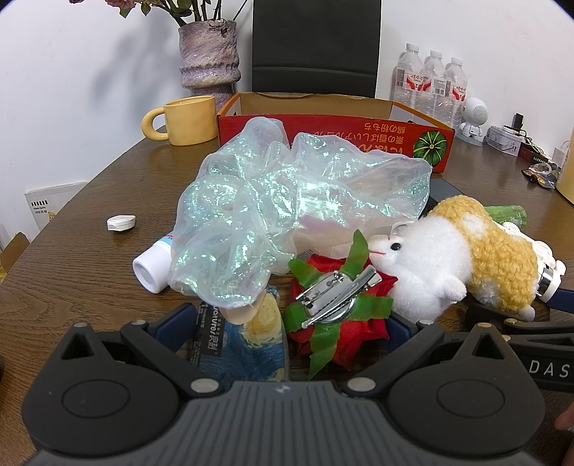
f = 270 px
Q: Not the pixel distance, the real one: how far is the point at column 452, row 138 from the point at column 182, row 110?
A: 417 millimeters.
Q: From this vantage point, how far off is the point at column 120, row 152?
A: 647 millimeters.
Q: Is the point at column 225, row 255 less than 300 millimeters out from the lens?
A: Yes.
